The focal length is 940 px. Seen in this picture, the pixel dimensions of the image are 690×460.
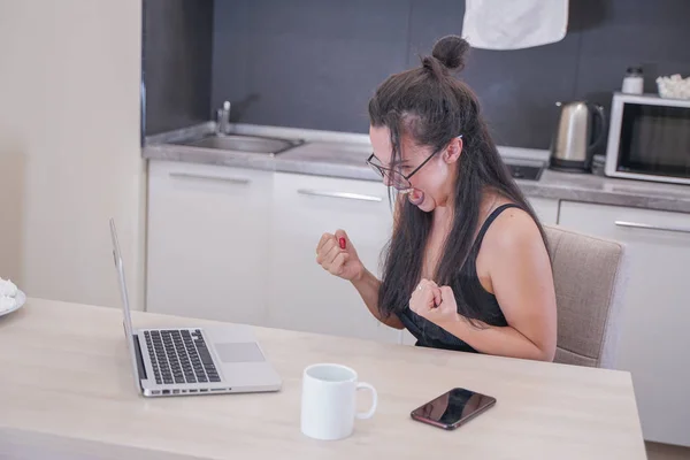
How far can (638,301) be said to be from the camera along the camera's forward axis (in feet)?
9.59

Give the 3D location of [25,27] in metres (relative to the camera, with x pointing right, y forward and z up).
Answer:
(-0.94, 2.76, 0.60)

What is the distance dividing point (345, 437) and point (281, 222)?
1.85 meters

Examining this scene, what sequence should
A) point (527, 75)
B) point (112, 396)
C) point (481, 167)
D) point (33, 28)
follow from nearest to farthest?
point (112, 396) → point (481, 167) → point (33, 28) → point (527, 75)

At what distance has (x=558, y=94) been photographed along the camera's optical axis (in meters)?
3.40

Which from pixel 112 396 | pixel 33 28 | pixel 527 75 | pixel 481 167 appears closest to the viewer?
pixel 112 396

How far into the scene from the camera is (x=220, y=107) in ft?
12.3

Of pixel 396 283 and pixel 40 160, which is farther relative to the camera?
pixel 40 160

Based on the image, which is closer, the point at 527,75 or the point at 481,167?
the point at 481,167

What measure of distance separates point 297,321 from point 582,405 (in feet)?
5.81

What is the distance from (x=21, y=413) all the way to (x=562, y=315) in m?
1.10

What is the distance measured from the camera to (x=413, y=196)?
187cm

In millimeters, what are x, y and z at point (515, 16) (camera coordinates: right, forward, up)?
(567, 3107, 708)

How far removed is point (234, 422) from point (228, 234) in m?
1.87

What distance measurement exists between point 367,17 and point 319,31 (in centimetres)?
20

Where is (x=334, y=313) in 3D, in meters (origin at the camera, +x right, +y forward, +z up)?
(-0.04, 3.17, -0.28)

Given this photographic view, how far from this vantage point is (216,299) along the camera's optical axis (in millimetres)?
3264

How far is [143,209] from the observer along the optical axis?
3.25 meters

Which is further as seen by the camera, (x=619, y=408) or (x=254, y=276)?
(x=254, y=276)

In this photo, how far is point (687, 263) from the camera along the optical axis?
9.39 ft

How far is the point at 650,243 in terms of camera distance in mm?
2877

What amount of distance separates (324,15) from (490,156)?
1856 millimetres

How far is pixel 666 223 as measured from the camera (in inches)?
112
